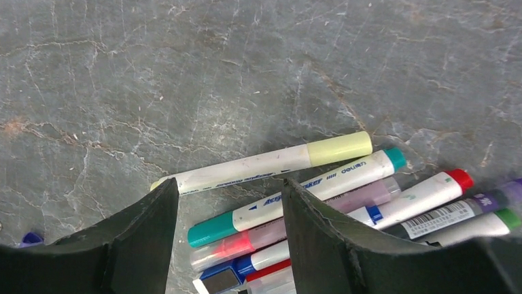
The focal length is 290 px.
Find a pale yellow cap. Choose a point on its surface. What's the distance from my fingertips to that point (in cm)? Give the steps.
Where the fingertips would meet: at (229, 184), depth ≈ 15.0 cm
Pale yellow cap: at (351, 146), depth ≈ 14.7 cm
Forward = object depth - fingertip depth = 14.7 - 15.0 = -0.3 cm
Right of the fingertips ≈ 6.1 cm
Down from the fingertips ≈ -1.9 cm
Distance = √(forward² + right² + down²) = √((-0.3)² + 6.1² + (-1.9)²) = 6.4 cm
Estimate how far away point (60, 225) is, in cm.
20.3
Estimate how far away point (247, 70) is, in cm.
16.1
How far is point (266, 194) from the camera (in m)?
0.167
